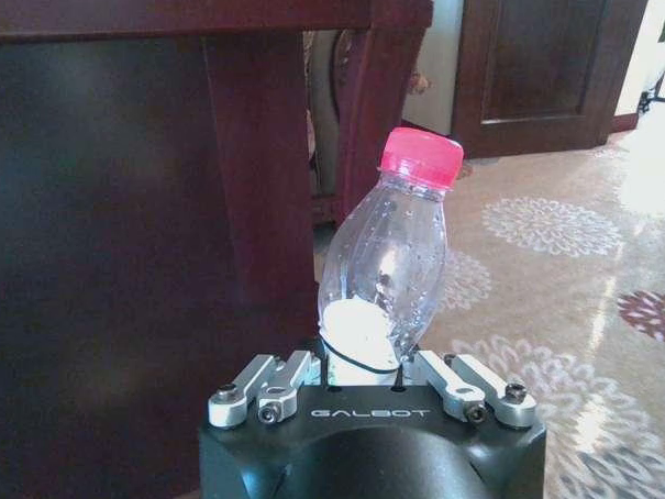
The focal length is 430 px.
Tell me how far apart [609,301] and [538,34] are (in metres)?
1.309

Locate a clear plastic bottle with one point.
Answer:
(389,258)

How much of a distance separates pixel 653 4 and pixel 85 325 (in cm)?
276.3

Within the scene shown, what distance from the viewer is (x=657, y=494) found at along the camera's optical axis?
0.681 metres

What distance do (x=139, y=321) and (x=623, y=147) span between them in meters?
2.382

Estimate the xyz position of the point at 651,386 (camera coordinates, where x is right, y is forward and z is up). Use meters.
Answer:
(0.648, 0.864, -0.279)

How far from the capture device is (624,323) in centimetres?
103.0

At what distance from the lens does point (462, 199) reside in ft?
5.481

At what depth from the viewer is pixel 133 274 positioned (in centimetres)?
81.3

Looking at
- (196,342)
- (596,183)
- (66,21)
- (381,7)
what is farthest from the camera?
(596,183)

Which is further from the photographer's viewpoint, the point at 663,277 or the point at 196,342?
the point at 663,277

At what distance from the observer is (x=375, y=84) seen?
45.4 cm

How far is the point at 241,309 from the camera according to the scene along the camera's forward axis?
39.03 inches

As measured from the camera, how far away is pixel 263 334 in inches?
36.85

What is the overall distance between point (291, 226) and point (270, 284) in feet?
0.485

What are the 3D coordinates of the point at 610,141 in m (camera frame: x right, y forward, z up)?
(1.483, 2.265, 0.578)

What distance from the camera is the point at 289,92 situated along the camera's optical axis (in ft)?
2.684

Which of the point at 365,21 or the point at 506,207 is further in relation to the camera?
the point at 506,207
